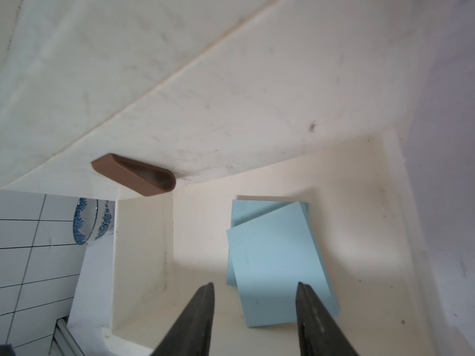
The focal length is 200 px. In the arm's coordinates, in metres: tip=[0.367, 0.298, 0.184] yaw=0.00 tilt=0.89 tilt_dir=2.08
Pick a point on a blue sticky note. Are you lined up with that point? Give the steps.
Blue sticky note: pixel (281, 269)
Going straight down, the gripper lands at: (300, 277)
Error right in the image: about -0.015 m
Error up in the image: about 0.005 m
Image right, in the arm's axes = (cos(yaw), sin(yaw)) = (cos(0.00), sin(0.00)) = (1.000, 0.000)
Image up, in the arm's axes = (-sin(yaw), cos(yaw)) = (0.000, 1.000)
Move = error right * image right + error up * image up = -0.015 * (1.000, 0.000) + 0.005 * (0.000, 1.000) = (-0.015, 0.005) m
Goal = tip + move = (0.367, 0.298) + (-0.015, 0.005) = (0.352, 0.303) m
Distance to move = sqrt((-0.015)^2 + 0.005^2) = 0.016 m
Lined up (within 0.02 m)? 0.016 < 0.02, so yes
